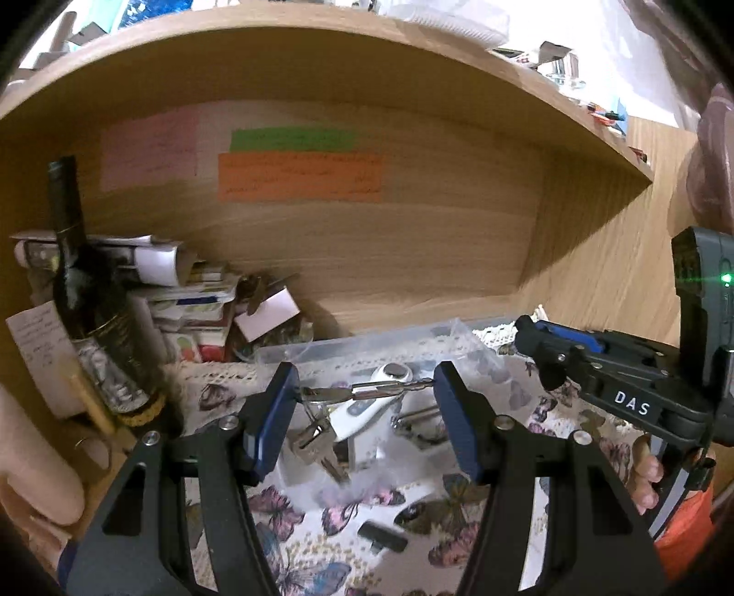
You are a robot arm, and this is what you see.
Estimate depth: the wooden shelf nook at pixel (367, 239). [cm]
Depth: 38.2cm.
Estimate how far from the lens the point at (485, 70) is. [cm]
It's roughly 11.1cm from the lens.
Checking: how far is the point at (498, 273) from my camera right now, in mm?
Approximately 487mm.
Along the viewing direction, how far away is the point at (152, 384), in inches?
7.8in or so.
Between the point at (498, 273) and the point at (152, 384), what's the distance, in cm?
I'd say 54.7cm.
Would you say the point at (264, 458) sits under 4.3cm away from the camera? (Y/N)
N
